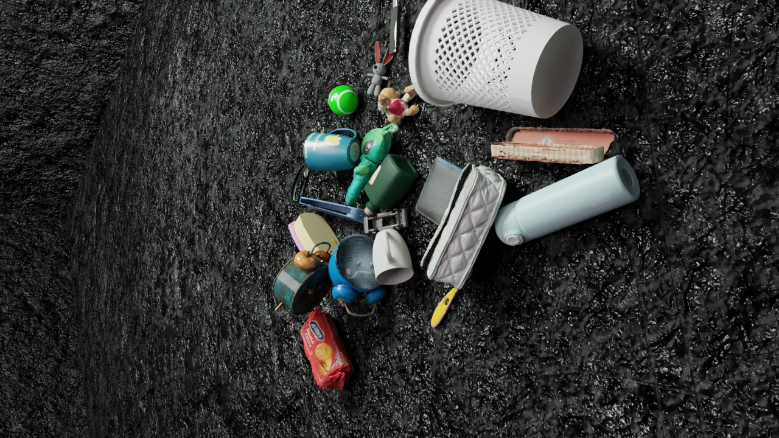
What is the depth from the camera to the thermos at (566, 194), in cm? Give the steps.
Opposite edges: (495, 230), (635, 174)
Physical span across the view ≈ 21.6 cm
Span in pixels = √((635 − 495)² + (230 − 174)²) = 151 px
Focal length ≈ 560 px
Depth = focal length × physical span / span in pixels = 560 × 21.6 / 151 = 80.1 cm
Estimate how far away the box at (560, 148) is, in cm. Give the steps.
Opposite edges: (490, 145), (609, 148)
Physical span across the view ≈ 17.7 cm
Span in pixels = √((609 − 490)² + (148 − 145)²) = 119 px
Depth = focal length × physical span / span in pixels = 560 × 17.7 / 119 = 83.3 cm
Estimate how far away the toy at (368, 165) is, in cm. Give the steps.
Opposite edges: (382, 127), (351, 205)
Physical span across the view ≈ 17.1 cm
Span in pixels = √((382 − 351)² + (205 − 127)²) = 84 px
Depth = focal length × physical span / span in pixels = 560 × 17.1 / 84 = 114.0 cm
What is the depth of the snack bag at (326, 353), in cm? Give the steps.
Opposite edges: (310, 313), (342, 389)
Physical span across the view ≈ 17.3 cm
Span in pixels = √((342 − 310)² + (389 − 313)²) = 82 px
Depth = focal length × physical span / span in pixels = 560 × 17.3 / 82 = 118.1 cm
